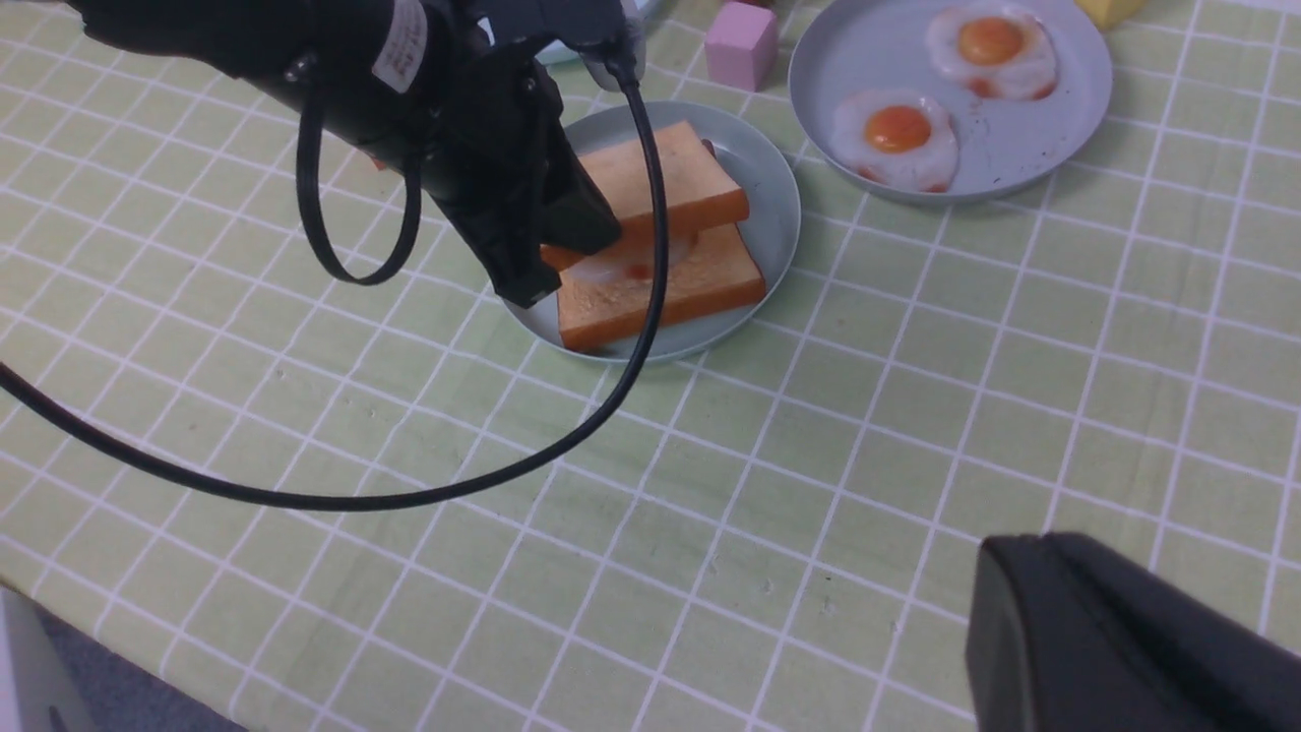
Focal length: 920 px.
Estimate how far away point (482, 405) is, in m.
0.521
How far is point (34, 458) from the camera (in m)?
0.555
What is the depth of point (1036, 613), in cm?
9.2
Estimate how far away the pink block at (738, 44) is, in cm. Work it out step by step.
Real span ≈ 4.7 cm
Edge pixels: (706, 36), (776, 54)
Span in pixels = sqrt((776 - 706)^2 + (54 - 36)^2) = 72 px
Depth = focal length * real span / span in pixels = 920 * 4.7 / 72 = 60.1 cm
